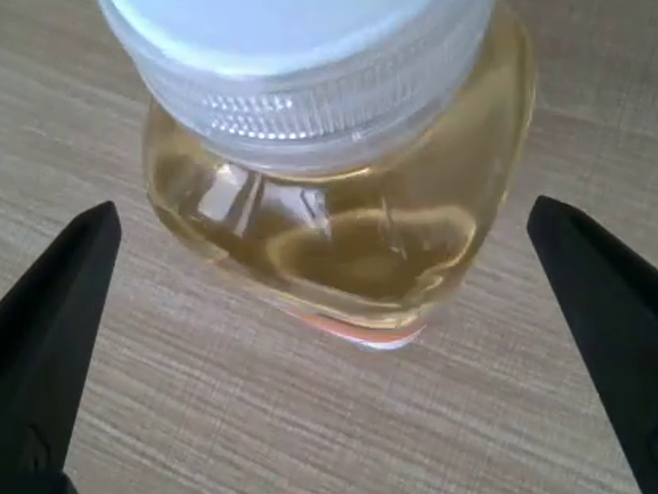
Q1. Which one is deeper in the image, point (646, 40) or point (394, 466)?
A1. Point (646, 40)

Q2. Can you tell how far point (199, 474) is from the camera (cm)? A rough figure will do.
A2. 21 centimeters

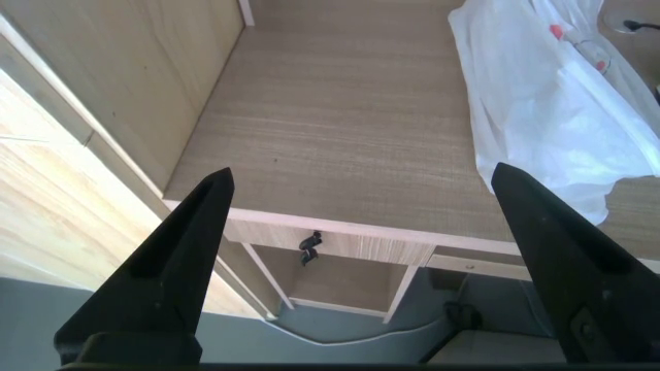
Q3. Which one is deeper in the image, point (443, 305) or the bag located at (547, 113)?
A3. Point (443, 305)

Q4. Can you tell how far point (378, 207) is from the camera (cm)? A rough figure will do.
A4. 36 centimeters

